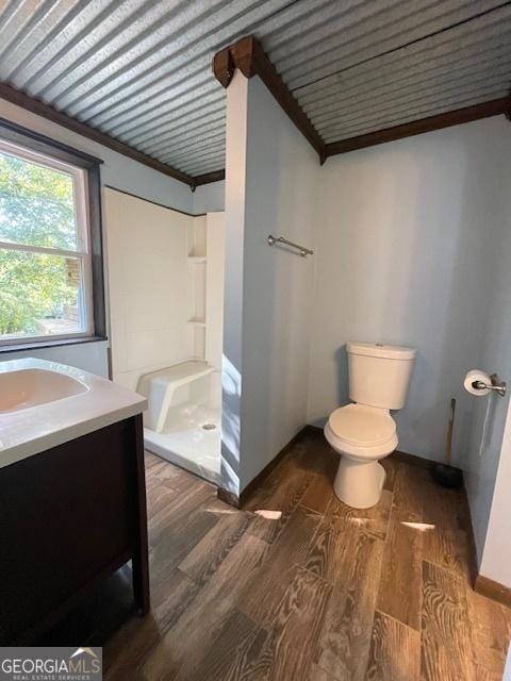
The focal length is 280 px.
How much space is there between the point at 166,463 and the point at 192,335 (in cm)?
137

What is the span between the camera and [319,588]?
3.80 feet

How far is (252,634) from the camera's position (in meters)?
1.00

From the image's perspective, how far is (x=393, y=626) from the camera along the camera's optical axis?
3.39ft

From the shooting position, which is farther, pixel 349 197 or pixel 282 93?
pixel 349 197

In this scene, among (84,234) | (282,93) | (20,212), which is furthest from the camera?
(84,234)

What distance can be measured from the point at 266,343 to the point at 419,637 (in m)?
1.36

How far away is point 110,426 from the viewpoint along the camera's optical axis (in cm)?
90

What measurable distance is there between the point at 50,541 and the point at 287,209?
1.88 meters

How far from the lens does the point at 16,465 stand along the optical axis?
0.70 metres

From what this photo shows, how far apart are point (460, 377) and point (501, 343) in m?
0.65

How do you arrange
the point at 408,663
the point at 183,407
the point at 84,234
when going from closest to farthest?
the point at 408,663, the point at 84,234, the point at 183,407

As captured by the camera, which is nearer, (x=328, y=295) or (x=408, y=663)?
(x=408, y=663)

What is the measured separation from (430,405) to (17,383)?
2.38 m

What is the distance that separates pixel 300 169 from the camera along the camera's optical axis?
6.14 ft

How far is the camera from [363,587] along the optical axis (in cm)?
117

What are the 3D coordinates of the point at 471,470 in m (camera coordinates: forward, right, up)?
(1.67, 1.28, -0.78)

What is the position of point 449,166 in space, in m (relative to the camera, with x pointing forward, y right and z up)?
(1.77, 1.22, 1.10)

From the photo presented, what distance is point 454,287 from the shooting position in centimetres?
181

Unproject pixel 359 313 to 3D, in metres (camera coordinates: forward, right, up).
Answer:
(2.15, 0.79, 0.21)

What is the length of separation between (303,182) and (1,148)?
1.87 m

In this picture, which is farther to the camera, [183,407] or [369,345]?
[183,407]

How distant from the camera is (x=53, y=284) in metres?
1.97
